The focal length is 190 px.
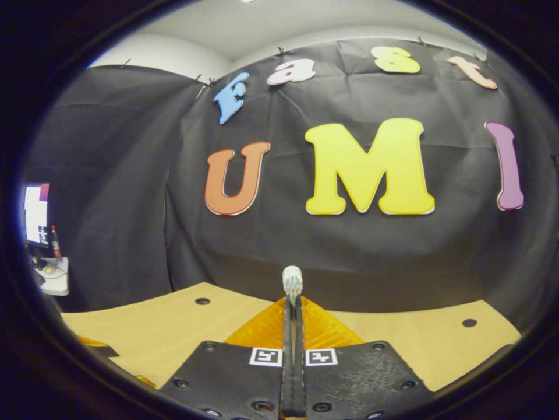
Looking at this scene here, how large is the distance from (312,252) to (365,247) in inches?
5.95

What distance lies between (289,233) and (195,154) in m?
0.695

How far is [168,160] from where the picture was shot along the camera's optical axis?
2.986ft

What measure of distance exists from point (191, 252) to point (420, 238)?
89.1 cm

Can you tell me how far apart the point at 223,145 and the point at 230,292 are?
71.4 cm

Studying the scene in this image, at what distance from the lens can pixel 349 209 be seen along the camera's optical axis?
1.581ft

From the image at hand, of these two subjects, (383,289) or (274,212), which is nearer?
(383,289)

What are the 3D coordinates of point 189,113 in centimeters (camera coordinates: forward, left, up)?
(99.4, 61.9, 73.1)

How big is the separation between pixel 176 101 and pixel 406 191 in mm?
1408

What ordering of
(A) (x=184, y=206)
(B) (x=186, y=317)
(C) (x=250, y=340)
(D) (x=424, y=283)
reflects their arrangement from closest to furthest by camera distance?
1. (C) (x=250, y=340)
2. (D) (x=424, y=283)
3. (B) (x=186, y=317)
4. (A) (x=184, y=206)

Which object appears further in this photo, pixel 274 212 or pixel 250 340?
pixel 274 212

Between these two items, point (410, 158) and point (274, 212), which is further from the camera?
point (274, 212)

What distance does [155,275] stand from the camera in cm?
76.0

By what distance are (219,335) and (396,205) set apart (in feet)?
1.987

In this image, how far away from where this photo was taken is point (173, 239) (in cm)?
83.6

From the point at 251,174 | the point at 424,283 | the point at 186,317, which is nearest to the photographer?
the point at 424,283

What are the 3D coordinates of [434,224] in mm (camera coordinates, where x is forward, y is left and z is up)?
(355, -391, -38)

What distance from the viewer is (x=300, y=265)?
1.714 ft

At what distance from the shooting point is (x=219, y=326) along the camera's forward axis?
1.344 ft

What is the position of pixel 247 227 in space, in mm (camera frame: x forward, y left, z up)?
(637, 110, -69)

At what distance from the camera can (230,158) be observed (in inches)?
29.12

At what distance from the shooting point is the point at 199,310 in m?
0.507

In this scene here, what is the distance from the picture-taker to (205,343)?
0.210 ft
